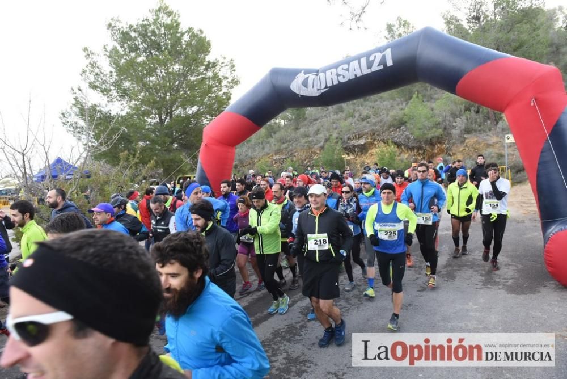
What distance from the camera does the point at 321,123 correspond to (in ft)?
109

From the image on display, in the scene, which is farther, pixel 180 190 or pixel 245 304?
pixel 180 190

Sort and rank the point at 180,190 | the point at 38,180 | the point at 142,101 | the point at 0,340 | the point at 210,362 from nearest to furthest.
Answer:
1. the point at 210,362
2. the point at 0,340
3. the point at 38,180
4. the point at 180,190
5. the point at 142,101

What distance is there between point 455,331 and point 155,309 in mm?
4159

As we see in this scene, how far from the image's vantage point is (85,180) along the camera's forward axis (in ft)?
27.5

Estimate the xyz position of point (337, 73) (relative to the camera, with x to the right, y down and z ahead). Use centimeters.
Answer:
(112, -242, 712)

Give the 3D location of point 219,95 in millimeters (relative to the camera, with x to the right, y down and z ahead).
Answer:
(-3582, -5302, 19188)

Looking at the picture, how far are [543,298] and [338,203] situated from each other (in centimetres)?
318

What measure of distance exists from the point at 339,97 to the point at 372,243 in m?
4.10

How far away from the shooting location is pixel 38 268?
82 cm

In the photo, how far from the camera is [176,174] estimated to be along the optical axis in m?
18.9

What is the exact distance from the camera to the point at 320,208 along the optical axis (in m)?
3.96

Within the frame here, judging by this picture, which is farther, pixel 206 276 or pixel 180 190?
pixel 180 190

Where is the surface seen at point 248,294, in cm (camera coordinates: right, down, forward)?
(-58, 176, 572)

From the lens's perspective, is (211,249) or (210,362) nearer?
(210,362)

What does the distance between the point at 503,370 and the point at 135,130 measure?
17796 mm

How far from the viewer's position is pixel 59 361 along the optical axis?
793 mm

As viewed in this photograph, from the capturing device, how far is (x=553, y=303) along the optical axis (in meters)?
4.55

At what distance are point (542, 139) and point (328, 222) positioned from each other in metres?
3.65

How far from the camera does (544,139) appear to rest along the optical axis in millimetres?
4996

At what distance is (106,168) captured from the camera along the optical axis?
1048cm

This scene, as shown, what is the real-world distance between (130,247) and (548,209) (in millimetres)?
5942

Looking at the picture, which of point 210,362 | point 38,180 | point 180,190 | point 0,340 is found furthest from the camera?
point 180,190
